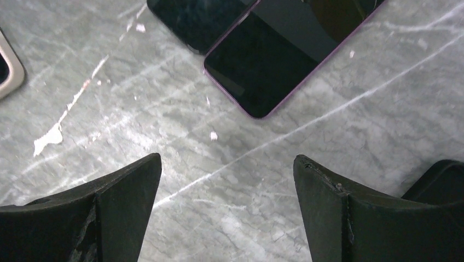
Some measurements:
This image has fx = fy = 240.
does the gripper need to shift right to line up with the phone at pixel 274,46 Yes
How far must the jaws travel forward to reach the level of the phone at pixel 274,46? About 8.9 centimeters
